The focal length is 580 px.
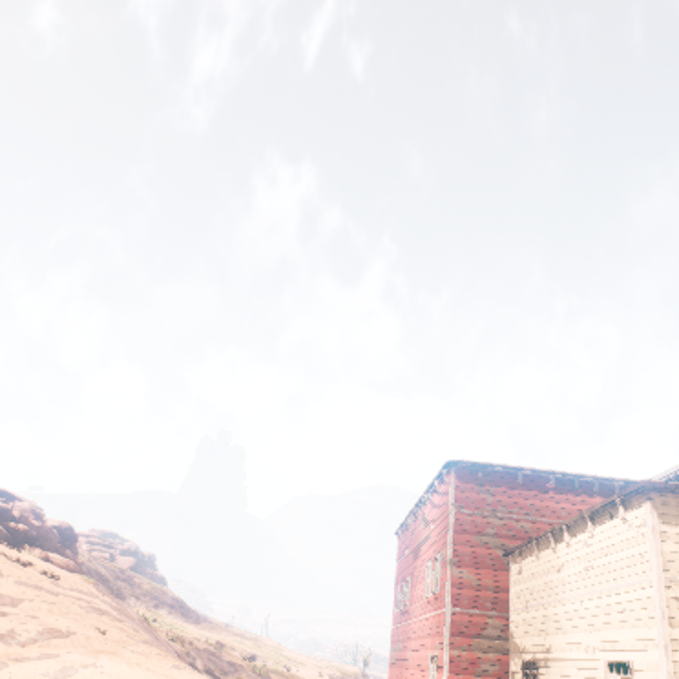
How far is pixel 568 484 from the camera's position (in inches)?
961

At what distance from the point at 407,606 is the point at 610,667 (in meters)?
18.7

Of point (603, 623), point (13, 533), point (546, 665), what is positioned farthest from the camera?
point (13, 533)

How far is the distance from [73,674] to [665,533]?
12.5 meters

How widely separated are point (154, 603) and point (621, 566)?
52.6 m

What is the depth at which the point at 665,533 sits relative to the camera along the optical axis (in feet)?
40.0

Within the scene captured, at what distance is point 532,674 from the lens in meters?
17.5

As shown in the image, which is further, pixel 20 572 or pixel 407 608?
pixel 407 608

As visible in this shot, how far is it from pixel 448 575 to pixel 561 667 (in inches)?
281

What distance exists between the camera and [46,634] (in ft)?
39.4

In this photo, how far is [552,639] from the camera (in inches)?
643

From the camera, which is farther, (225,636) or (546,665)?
(225,636)

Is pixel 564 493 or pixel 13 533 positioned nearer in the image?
pixel 564 493

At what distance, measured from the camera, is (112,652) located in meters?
12.1

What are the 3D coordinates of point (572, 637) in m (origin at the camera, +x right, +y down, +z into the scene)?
(6.60, 8.51, 15.06)

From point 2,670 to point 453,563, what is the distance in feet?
54.6

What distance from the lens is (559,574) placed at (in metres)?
16.7

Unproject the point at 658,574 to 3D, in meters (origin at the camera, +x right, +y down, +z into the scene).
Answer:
(7.01, 5.21, 11.71)

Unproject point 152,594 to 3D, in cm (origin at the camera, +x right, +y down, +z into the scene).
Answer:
(-1817, 2559, 5655)

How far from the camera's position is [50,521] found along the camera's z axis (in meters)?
33.7

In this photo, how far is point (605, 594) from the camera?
1373 cm

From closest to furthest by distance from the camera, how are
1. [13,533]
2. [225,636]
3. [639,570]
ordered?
[639,570]
[13,533]
[225,636]

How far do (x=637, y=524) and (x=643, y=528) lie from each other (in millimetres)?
246
